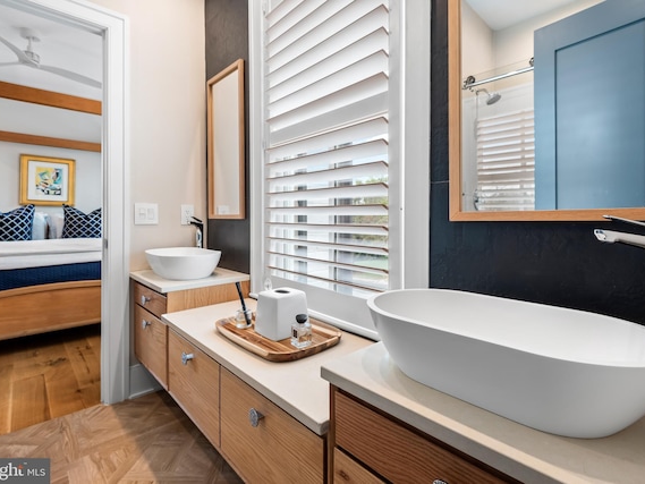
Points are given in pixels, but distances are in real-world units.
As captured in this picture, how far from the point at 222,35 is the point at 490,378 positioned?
236cm

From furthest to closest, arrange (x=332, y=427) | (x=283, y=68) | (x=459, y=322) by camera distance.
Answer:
(x=283, y=68), (x=459, y=322), (x=332, y=427)

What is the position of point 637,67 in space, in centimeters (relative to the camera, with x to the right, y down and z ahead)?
(68, -38, 73)

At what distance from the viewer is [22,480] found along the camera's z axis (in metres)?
1.43

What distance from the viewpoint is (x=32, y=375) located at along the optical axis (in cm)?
244

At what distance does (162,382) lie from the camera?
66.8 inches

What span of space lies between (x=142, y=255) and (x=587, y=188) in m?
2.20

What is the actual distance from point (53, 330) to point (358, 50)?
3.33 meters

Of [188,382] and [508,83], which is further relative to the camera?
[188,382]

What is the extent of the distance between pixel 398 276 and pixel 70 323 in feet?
10.5

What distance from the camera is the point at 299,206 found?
1.64m

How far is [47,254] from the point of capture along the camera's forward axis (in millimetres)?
3095

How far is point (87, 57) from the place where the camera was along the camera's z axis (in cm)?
323

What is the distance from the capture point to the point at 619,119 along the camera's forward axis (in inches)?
29.4

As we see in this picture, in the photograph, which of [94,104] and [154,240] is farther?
[94,104]

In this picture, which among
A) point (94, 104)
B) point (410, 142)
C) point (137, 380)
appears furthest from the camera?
point (94, 104)

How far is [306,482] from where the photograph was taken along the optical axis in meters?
0.83

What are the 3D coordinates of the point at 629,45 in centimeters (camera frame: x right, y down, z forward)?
(68, -43, 74)

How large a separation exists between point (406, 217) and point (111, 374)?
191cm

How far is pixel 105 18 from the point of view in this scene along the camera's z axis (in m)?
1.96

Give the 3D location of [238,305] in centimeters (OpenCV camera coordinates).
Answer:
(-43, 32, 179)

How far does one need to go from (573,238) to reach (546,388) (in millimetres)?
486

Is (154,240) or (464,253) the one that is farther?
(154,240)
